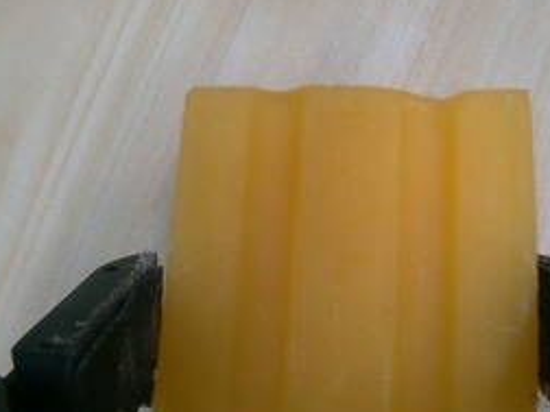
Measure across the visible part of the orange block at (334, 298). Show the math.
Real span ≈ 6.4 cm
Endpoints: (164, 298), (535, 298)
Span in pixels = 535 - 164 = 371 px
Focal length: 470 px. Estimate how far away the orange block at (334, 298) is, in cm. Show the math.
Distance = focal length · real span / span in pixels = 470 · 6.4 / 371 = 8.1 cm
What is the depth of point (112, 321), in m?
0.073
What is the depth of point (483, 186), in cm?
8.3
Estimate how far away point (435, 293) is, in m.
0.080
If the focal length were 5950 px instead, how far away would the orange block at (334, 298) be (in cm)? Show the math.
Distance = focal length · real span / span in pixels = 5950 · 6.4 / 371 = 102.6 cm
